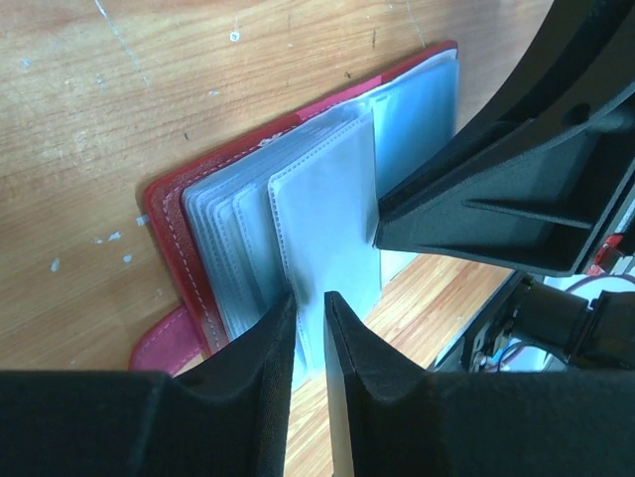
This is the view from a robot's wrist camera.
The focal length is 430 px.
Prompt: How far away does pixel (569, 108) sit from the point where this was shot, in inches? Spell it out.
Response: six inches

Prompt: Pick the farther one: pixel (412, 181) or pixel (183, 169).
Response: pixel (412, 181)

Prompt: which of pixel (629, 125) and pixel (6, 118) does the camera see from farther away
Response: pixel (629, 125)

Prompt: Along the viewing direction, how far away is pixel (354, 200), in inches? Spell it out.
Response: six inches

